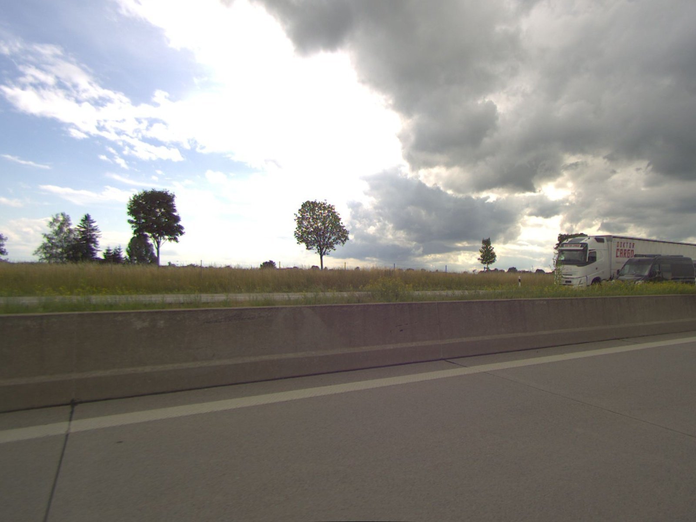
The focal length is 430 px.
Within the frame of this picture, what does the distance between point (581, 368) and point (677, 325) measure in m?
6.79

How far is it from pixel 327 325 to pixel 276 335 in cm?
76

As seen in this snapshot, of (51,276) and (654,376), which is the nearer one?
(654,376)

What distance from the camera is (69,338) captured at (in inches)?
183

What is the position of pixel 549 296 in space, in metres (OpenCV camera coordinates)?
(4.08, 0.69, 8.53)

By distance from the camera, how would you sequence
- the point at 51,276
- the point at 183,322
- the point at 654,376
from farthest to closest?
the point at 51,276 → the point at 654,376 → the point at 183,322

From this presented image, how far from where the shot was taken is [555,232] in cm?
5966

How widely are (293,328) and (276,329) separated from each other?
0.24 meters

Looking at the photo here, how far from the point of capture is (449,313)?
716 centimetres

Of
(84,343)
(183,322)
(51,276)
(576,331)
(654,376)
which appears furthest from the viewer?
(51,276)

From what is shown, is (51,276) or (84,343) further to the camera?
(51,276)

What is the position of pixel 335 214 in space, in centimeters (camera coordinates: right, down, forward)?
(-120, -420, 4058)

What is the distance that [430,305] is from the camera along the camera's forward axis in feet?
23.0

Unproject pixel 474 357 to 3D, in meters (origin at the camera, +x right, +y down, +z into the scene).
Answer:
(2.03, 1.49, 6.80)

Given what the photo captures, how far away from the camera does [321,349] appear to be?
5.92m

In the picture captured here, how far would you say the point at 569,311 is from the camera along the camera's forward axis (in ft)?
28.6

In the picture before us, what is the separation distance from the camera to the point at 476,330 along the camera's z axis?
7.41 meters

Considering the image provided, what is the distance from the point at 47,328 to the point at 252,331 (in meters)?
2.14

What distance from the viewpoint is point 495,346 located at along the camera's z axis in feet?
24.7

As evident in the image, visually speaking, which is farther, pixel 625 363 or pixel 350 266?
pixel 350 266

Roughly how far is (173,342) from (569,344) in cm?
703

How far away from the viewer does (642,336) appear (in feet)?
29.8

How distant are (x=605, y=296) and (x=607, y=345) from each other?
181 centimetres
